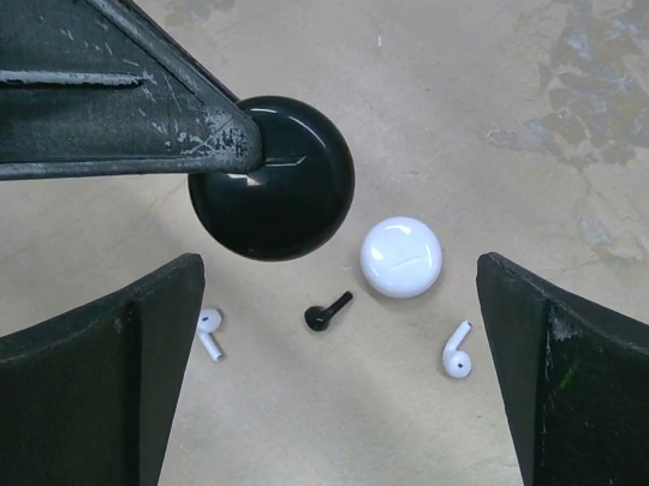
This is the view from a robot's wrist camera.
How much more forward travel do the fingers need to be level with the black earbud at [317, 317]?
[1] 168 mm [2] 312 mm [3] 91 mm [4] 49 mm
[4]
tcp to the white earbud at [457, 363] along the approach axis, how far
20 mm
Depth reading at the glossy black round plastic disc at [275, 213]?
[1] 134 mm [2] 46 mm [3] 231 mm [4] 78 mm
[1]
Side offset from my fingertips to the glossy black round plastic disc at [275, 213]?
left: 18 mm
What lateral offset separates the black earbud at [317, 317] from the gripper's fingertips?
left: 14 mm
